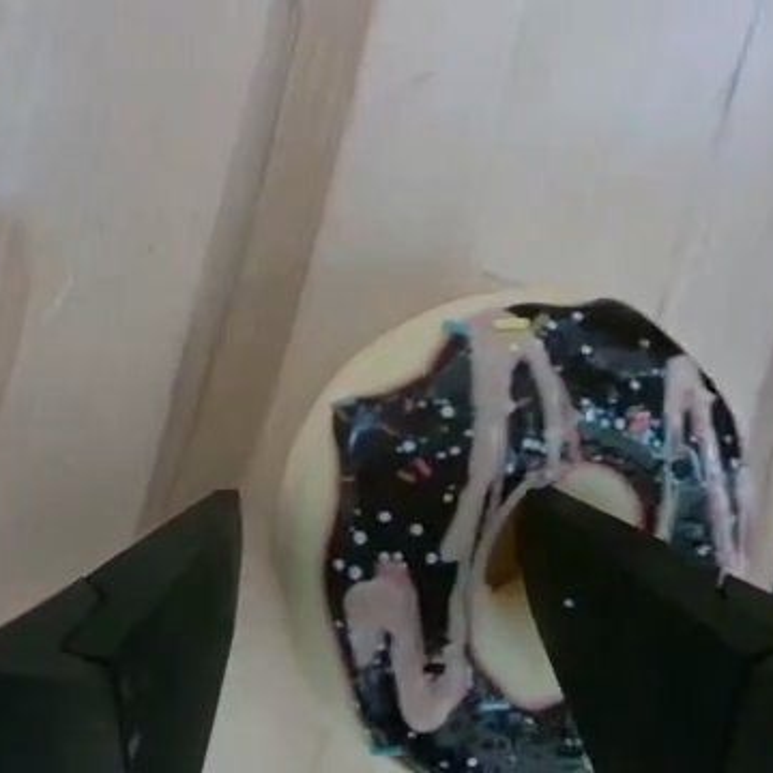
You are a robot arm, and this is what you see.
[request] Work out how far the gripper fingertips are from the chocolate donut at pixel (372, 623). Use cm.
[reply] Approx. 2.1cm
